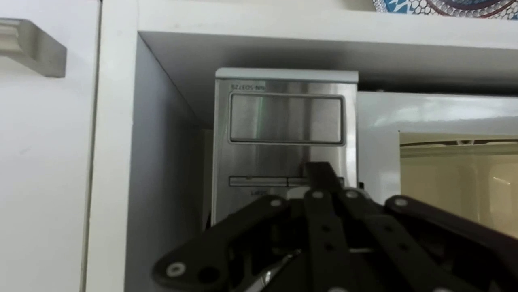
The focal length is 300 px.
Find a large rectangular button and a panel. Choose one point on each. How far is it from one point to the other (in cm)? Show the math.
Large rectangular button: at (286, 119), depth ≈ 17.4 cm
Panel: at (259, 159), depth ≈ 17.3 cm
Gap across the image ≈ 2.8 cm
Depth gap = 17.4 - 17.3 = 0.1 cm
Distance = sqrt(gap across the image^2 + depth gap^2) = sqrt(2.8^2 + 0.1^2) = 2.8 cm
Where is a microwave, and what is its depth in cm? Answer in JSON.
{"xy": [374, 134], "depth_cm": 21.1}
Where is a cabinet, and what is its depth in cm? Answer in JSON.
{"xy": [117, 183], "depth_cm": 15.7}
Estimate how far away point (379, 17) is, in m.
0.170
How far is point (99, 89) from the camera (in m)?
0.158
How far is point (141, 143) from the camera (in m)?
0.177
